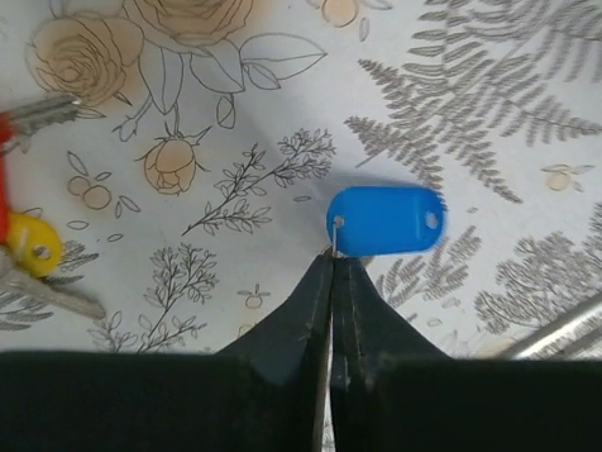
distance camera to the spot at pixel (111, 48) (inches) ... 5.8
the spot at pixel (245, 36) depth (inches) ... 5.8
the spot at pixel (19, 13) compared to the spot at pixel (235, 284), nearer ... spot at pixel (19, 13)
